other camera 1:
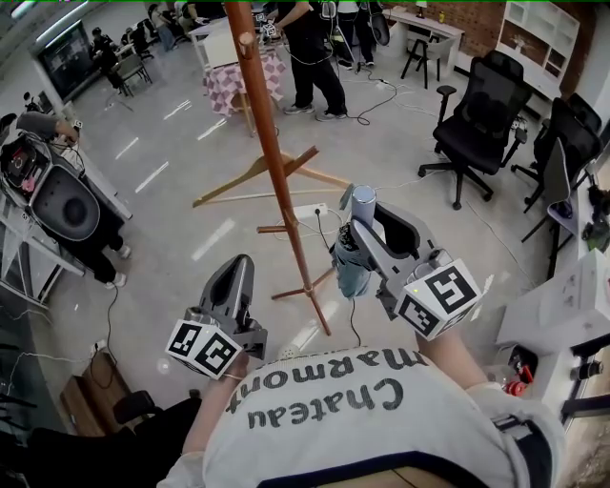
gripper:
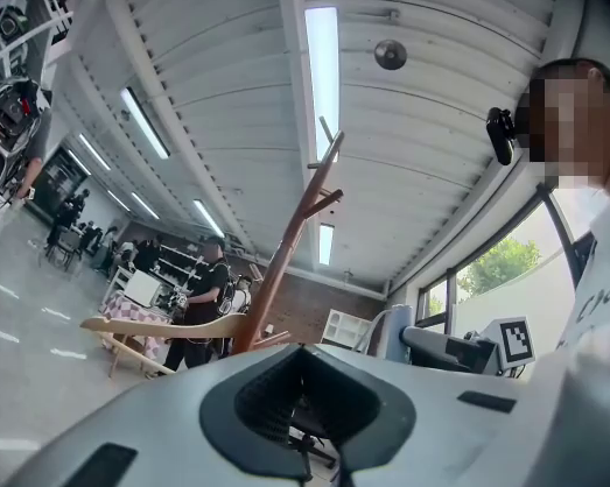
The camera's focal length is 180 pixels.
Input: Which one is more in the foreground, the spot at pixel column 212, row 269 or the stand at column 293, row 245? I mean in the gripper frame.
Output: the stand at column 293, row 245
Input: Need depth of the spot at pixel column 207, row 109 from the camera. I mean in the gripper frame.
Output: about 1.79 metres
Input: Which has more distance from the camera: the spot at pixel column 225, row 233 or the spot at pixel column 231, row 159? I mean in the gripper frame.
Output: the spot at pixel column 225, row 233
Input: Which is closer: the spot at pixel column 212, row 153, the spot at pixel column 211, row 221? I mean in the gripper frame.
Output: the spot at pixel column 212, row 153
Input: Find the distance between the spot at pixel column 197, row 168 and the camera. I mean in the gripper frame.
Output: about 2.63 metres
